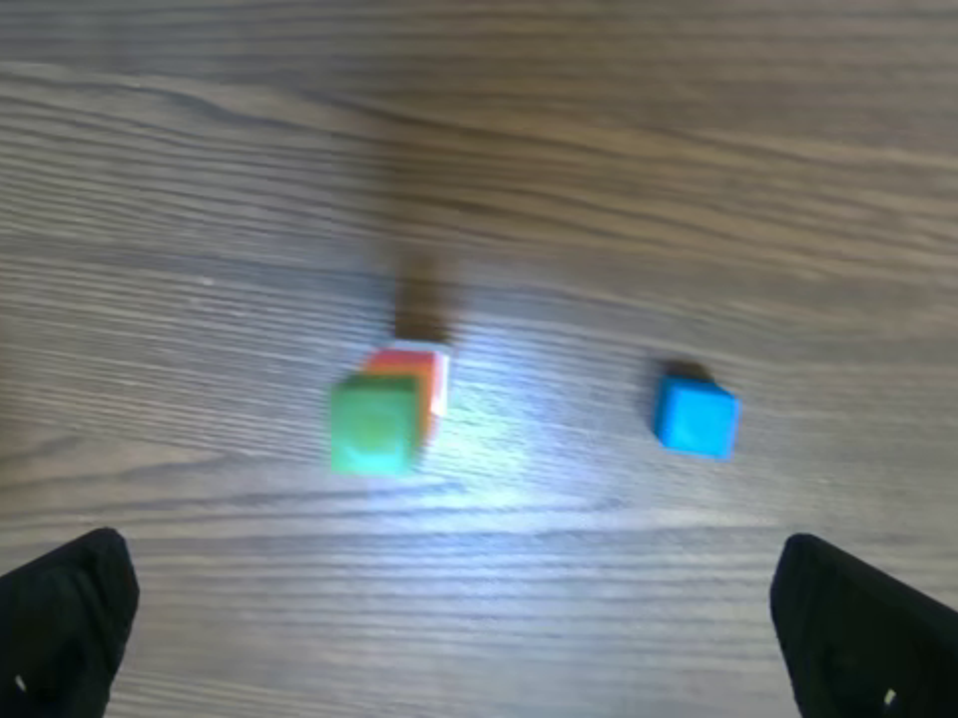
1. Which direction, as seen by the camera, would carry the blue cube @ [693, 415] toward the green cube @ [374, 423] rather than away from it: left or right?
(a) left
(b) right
a
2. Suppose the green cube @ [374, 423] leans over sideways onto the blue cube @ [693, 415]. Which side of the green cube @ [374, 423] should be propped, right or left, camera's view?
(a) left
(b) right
b
